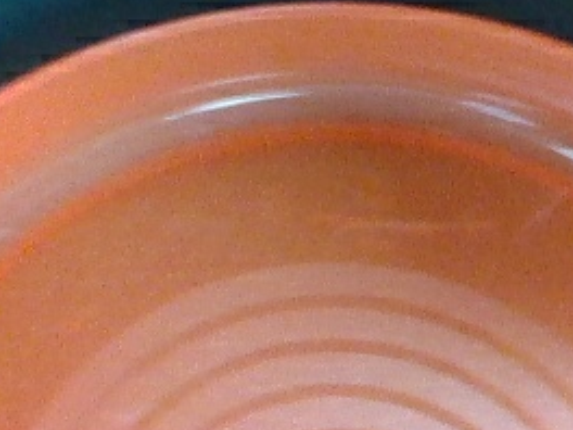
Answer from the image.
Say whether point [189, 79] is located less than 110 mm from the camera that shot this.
No
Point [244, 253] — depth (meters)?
0.203 m
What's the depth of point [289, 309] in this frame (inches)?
8.0 in
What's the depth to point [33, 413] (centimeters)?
20.5 cm
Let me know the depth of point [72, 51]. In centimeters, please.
20.4 cm
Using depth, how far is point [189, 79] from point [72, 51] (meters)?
0.022 m
